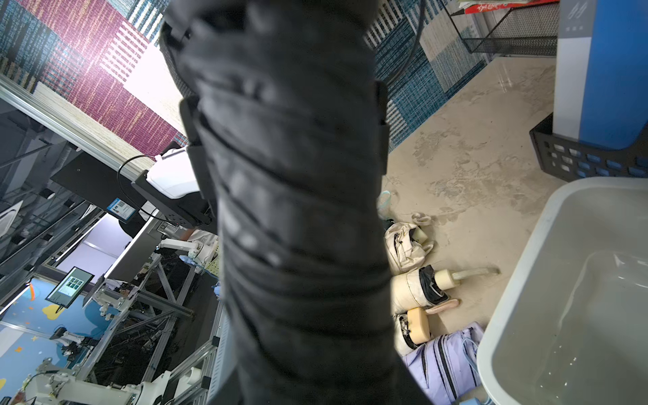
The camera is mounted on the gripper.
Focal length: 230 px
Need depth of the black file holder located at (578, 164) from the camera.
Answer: 32.1 centimeters
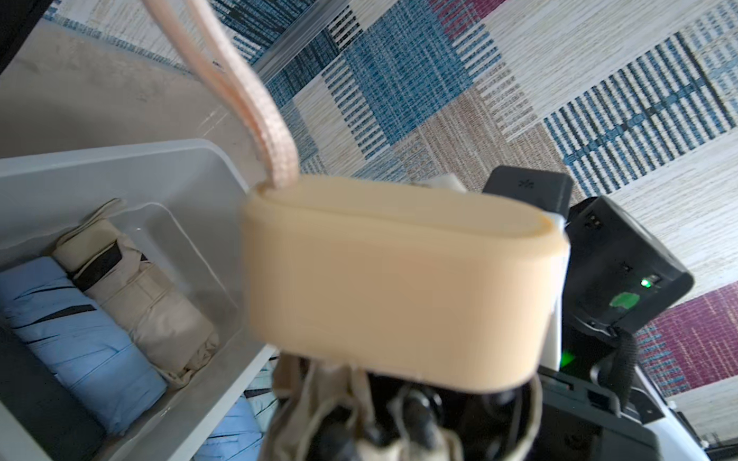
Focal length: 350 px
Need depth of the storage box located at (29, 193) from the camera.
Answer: 26.9 centimeters
